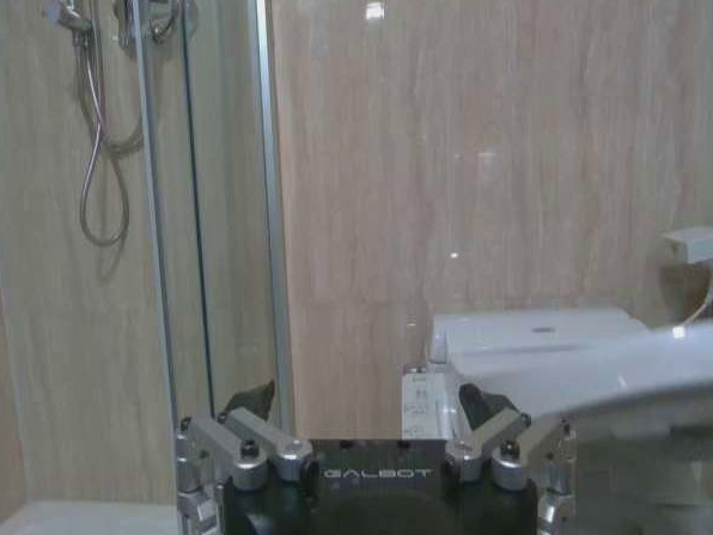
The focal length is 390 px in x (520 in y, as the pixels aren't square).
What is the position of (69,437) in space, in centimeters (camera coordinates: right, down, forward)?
(-84.7, 37.7, 112.5)

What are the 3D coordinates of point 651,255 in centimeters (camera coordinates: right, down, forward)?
(72.6, -2.2, 95.8)

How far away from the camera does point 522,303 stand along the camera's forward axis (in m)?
1.00

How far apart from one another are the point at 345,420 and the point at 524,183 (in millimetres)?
661

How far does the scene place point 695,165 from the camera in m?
0.93

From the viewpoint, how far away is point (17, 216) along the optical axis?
3.594ft

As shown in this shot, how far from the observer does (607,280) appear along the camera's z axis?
973 mm

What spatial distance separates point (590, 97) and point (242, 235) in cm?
88.0

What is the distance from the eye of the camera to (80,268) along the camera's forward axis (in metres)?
1.09

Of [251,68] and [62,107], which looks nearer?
[251,68]

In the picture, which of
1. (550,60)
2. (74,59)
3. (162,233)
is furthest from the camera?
(74,59)

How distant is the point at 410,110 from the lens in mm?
993

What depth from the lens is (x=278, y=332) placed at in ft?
3.44

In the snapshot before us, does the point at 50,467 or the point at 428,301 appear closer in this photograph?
the point at 428,301

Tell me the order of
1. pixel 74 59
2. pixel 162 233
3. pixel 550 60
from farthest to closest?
pixel 74 59
pixel 550 60
pixel 162 233

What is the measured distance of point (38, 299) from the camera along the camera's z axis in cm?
110.3

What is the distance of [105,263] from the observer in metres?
1.08

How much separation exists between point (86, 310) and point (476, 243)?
1.09m

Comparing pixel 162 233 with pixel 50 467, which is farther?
pixel 50 467

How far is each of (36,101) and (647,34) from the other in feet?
5.20

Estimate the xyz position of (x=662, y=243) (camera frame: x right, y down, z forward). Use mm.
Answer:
(749, -44, 954)

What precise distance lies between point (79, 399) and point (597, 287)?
144.1 cm

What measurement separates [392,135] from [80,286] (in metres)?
0.93
